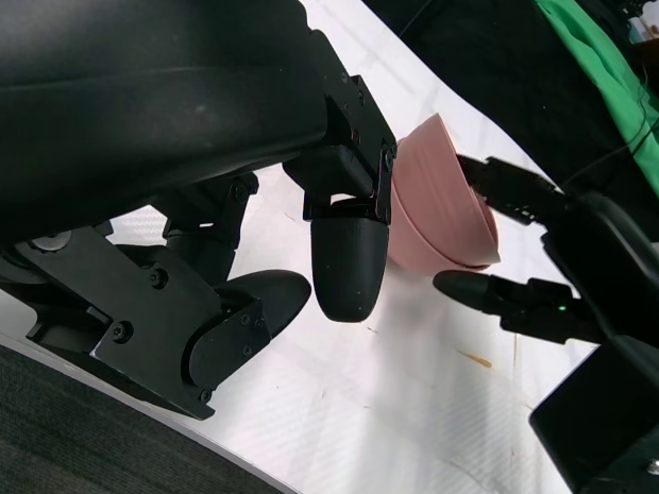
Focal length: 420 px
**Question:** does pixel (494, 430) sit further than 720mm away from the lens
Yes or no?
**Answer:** No.

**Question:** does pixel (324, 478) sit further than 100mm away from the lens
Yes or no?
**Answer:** Yes.

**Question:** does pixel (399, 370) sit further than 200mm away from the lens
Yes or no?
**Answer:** Yes.

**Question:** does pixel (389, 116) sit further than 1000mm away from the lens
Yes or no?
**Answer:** No.

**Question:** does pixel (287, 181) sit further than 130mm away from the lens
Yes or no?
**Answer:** Yes.

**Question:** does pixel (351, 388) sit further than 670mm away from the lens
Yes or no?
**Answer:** No.

